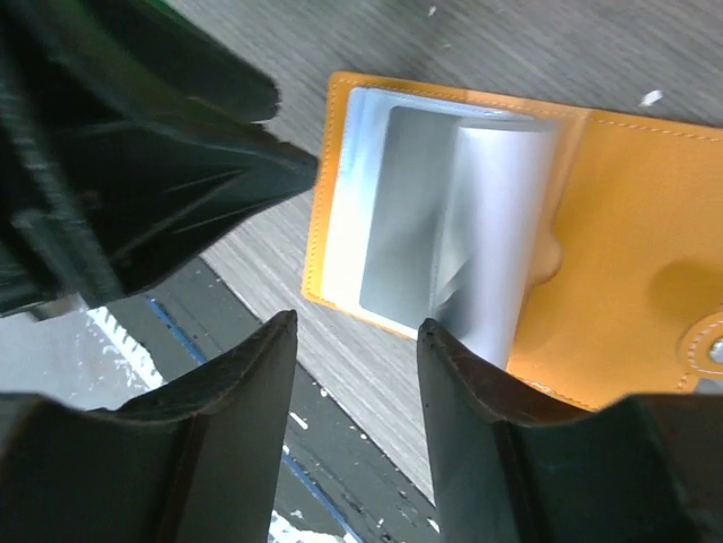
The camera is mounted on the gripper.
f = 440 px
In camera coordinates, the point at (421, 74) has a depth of 16.7cm.
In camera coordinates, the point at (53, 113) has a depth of 8.7cm.
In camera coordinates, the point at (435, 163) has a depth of 16.5cm.
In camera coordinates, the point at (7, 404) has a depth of 3.4cm.
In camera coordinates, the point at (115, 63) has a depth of 8.8cm.
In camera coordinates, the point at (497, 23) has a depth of 15.0cm.
